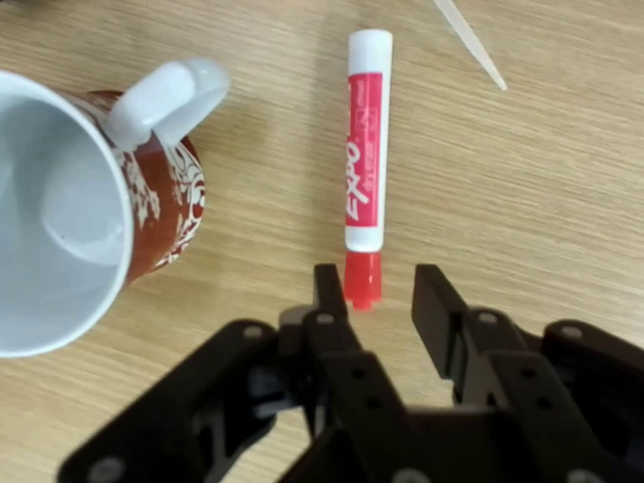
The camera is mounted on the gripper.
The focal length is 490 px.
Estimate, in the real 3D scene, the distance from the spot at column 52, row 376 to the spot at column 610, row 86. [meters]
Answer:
0.303 m.
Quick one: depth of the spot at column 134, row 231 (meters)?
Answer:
0.148 m.
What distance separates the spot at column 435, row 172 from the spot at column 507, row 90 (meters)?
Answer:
0.045 m.
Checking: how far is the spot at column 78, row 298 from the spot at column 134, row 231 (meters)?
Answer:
0.068 m.
